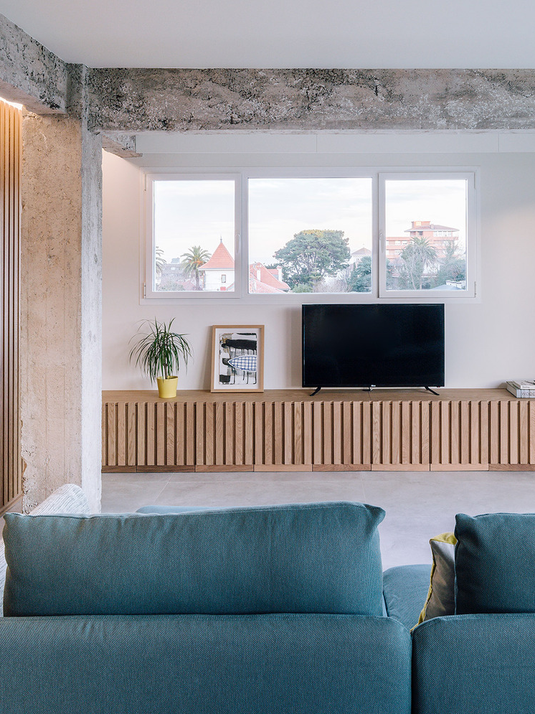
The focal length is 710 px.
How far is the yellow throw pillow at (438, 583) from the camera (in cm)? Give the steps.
Endpoints: (439, 534), (437, 617)
Actual size ~ 20.1 cm
Size in the image = sqrt((439 - 437)**2 + (617 - 534)**2) = 83 px
Depth = focal length * actual size / size in the image = 710 * 20.1 / 83 = 171.9 cm
